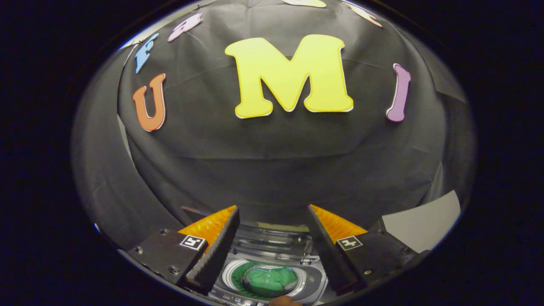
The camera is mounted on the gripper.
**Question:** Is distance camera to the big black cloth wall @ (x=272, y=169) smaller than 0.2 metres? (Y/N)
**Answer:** N

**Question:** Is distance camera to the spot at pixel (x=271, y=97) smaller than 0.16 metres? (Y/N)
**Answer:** N

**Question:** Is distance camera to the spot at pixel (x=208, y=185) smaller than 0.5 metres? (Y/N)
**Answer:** N

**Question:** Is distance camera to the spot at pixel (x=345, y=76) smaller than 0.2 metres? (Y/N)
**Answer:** N

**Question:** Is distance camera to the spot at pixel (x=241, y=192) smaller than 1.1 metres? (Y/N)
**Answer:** Y

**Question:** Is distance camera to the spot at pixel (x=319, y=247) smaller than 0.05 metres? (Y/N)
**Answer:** N

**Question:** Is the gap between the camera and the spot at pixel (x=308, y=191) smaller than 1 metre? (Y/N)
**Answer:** Y

